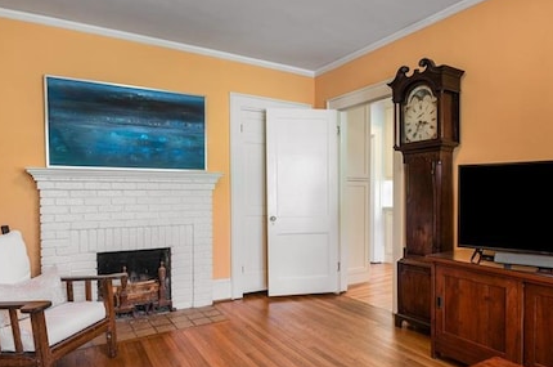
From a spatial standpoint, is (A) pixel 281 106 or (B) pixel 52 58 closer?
(B) pixel 52 58

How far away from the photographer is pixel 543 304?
2.07m

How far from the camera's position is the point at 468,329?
2.43 metres

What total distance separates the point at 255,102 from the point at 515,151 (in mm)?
2578

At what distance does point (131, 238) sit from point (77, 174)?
74 centimetres

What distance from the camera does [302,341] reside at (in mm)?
2888

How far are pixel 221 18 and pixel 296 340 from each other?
2725mm

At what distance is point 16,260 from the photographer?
2515 mm

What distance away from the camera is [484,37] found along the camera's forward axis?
2.90 meters

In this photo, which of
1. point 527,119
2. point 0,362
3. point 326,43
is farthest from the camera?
point 326,43

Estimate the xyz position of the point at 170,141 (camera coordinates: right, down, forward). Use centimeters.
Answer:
(-104, -41, 371)

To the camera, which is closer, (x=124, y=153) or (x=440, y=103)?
(x=440, y=103)

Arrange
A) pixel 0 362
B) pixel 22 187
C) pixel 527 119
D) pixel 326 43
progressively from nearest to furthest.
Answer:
pixel 0 362 < pixel 527 119 < pixel 22 187 < pixel 326 43

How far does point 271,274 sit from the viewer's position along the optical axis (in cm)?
409

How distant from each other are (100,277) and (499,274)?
262 cm

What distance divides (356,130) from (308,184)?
45.8 inches

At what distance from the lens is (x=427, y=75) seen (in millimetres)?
3004

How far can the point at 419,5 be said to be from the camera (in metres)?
3.07

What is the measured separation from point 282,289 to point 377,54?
262 centimetres

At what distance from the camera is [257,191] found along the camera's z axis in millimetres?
4294

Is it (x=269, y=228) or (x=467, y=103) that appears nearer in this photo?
(x=467, y=103)

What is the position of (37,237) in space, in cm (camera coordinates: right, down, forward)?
(-201, 46, 313)

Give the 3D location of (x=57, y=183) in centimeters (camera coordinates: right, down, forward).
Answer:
(-185, 1, 316)
